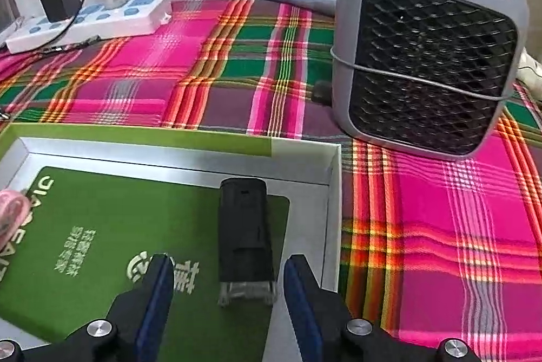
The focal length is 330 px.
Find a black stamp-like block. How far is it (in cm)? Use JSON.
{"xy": [246, 243], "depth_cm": 15.1}
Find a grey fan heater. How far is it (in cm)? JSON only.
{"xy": [425, 50], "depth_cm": 14.2}
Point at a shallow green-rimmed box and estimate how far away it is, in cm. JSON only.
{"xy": [140, 145], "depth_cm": 20.3}
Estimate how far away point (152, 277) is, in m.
0.102
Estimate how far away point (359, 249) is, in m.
0.166
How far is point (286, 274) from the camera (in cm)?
11.3
